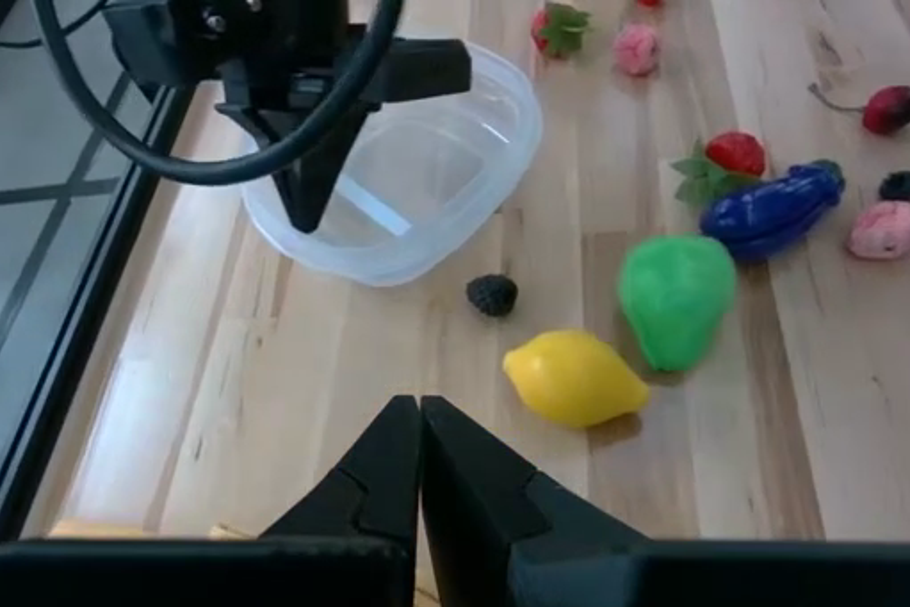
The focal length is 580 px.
In image terms, the vertical direction the strawberry seen at x=736, y=152 must move to reach the black berry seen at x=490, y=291 is down.
The black berry lies, in relation to the strawberry seen at x=736, y=152, on the left side of it in the image.
The black berry sits, compared with the green fruit seen at x=677, y=276, to the left in the photo.
Sliding the strawberry seen at x=736, y=152 over to the green fruit seen at x=677, y=276 would move it in the image in this vertical direction: down.
